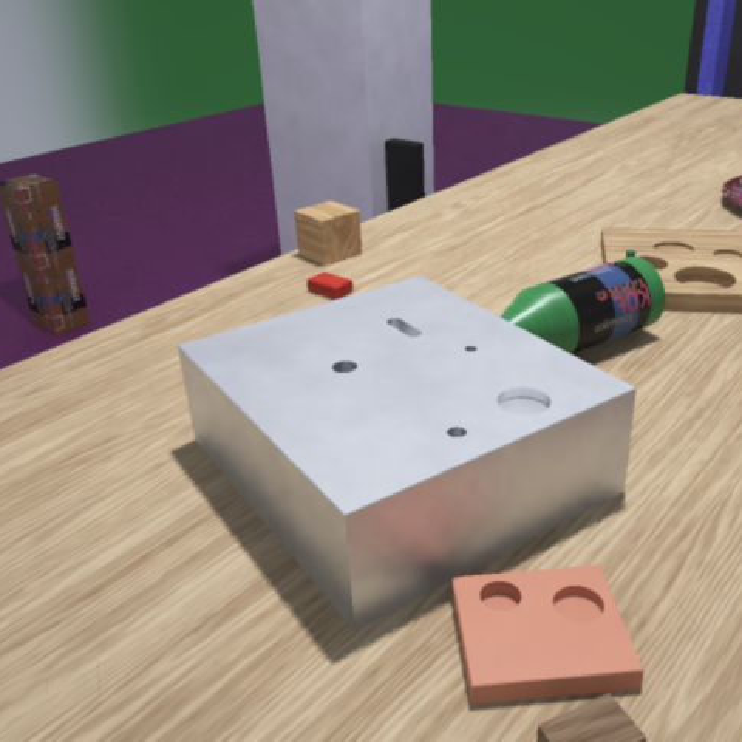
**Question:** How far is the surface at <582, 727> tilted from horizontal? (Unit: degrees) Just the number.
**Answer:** 0

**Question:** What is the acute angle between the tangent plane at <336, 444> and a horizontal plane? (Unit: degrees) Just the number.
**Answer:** 0

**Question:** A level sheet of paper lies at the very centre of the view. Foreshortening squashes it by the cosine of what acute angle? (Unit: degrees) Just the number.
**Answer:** 61

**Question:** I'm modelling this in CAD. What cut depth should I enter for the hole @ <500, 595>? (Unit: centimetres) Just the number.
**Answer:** 0.7

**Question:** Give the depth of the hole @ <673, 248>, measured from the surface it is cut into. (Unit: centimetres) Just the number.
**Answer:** 0.4

